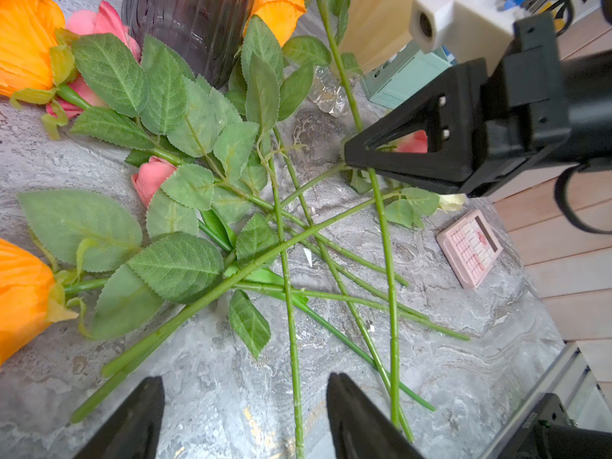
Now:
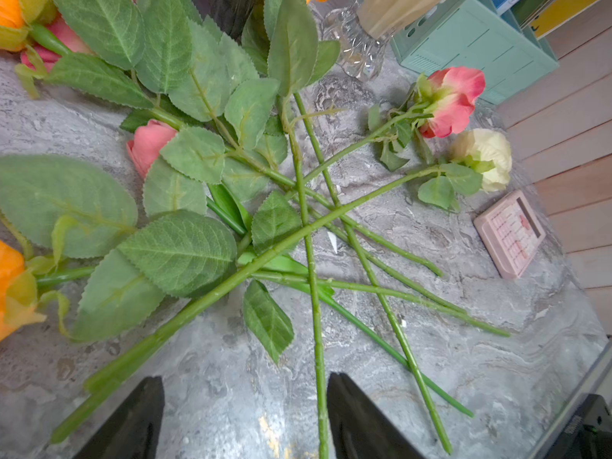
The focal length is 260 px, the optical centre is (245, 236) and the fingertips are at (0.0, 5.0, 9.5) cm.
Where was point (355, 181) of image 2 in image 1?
[328, 203]
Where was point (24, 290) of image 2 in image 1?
[58, 295]
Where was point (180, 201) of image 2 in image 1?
[177, 225]
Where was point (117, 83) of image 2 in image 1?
[126, 129]
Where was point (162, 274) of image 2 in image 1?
[162, 284]
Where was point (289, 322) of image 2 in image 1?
[267, 324]
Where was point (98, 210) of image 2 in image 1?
[110, 232]
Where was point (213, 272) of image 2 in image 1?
[204, 283]
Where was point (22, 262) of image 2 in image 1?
[52, 274]
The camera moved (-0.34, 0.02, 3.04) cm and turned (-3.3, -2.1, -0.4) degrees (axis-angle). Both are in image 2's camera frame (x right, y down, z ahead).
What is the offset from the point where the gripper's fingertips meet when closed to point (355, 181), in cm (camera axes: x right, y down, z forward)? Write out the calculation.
Match in image 1: (328, 203)
Lens distortion: small
Without the rotation = (328, 203) rotated by (3.3, 2.1, 0.4) degrees = (340, 188)
Shift in x = 340 - 355 = -15 px
Pixels from centre = 340 - 245 = 95 px
Depth = (focal length · move right - pixels from centre · move ahead) / shift = (260 · (-0.34) - 95 · 3.04) / (-15) = (-88.4 - 288.8) / (-15) = -377.2 / (-15) = 25.1 cm
Right of the camera ≈ 10.7 cm
Down from the camera ≈ -5.0 cm
From the fingertips = (right, down, depth) - fingertips = (10.7, -5.0, 25.1) - (0.0, 5.0, 9.5) = (10.7, -10.0, 15.6) cm
Between the fingers? no
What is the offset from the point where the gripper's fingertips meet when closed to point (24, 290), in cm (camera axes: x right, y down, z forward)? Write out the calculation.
Match in image 1: (58, 295)
Lens distortion: small
Without the rotation = (58, 295) rotated by (3.3, 2.1, 0.4) degrees = (74, 277)
Shift in x = 74 - 24 = 50 px
Pixels from centre = 74 - 245 = -171 px
Depth = (focal length · move right - pixels from centre · move ahead) / shift = (260 · (-0.34) - (-171) · 3.04) / 50 = (-88.4 - (-519.84)) / 50 = 431.44 / 50 = 8.6 cm
Right of the camera = (x - centre x) · depth / focal length = (24 - 245) · 8.6 / 260 = -7.3 cm
Down from the camera = (y - centre y) · depth / focal length = (290 - 236) · 8.6 / 260 = 1.8 cm
From the fingertips = (right, down, depth) - fingertips = (-7.3, 1.8, 8.6) - (0.0, 5.0, 9.5) = (-7.3, -3.2, -0.9) cm
Between the fingers? no
